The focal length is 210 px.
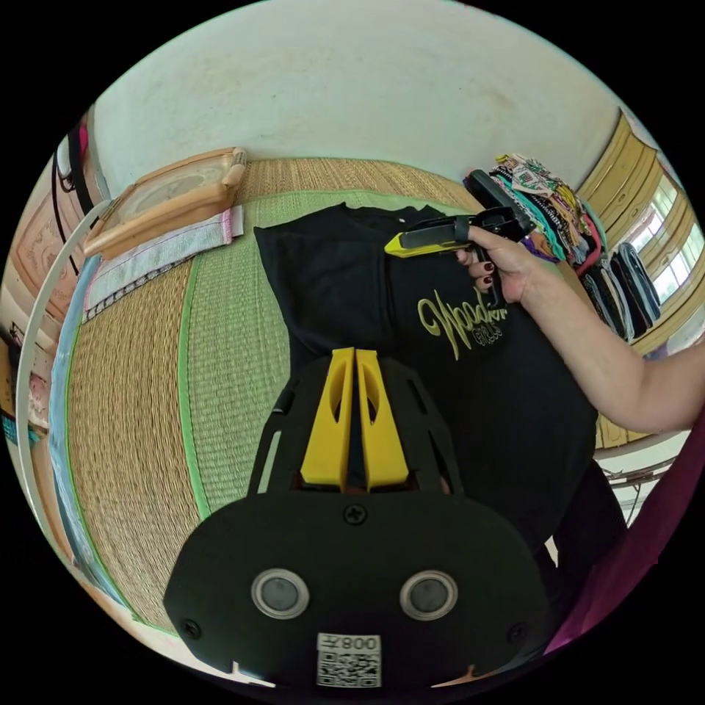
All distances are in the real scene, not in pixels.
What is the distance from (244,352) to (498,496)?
1.563 ft

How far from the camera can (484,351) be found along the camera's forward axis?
0.364 m

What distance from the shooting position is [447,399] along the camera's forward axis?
30.9cm

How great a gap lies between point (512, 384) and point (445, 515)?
0.424 meters

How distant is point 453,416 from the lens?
300 mm

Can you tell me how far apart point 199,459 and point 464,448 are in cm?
38.8

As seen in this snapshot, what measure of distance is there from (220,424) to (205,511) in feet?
0.414

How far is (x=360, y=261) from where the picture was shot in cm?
37.7

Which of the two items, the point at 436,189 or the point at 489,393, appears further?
the point at 436,189

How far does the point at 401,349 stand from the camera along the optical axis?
0.325 m

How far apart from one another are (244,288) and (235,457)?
10.69 inches

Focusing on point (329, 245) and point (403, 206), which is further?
point (403, 206)

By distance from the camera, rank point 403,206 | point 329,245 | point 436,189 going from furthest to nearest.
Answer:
point 436,189 → point 403,206 → point 329,245

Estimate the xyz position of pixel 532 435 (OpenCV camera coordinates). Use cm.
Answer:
(36.2, 15.7, 31.3)

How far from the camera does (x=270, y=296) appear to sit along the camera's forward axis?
0.323m

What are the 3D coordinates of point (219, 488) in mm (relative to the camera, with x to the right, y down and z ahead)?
(-178, 168, 201)

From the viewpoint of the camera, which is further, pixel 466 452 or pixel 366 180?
pixel 366 180

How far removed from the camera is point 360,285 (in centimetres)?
35.4

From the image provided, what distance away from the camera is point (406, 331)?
34.1 cm

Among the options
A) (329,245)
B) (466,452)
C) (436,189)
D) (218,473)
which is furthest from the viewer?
(436,189)

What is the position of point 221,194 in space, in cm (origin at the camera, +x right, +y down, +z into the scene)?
(-30.0, -36.6, 31.0)

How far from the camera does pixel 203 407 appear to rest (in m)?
0.237

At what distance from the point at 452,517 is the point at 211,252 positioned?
0.516 m
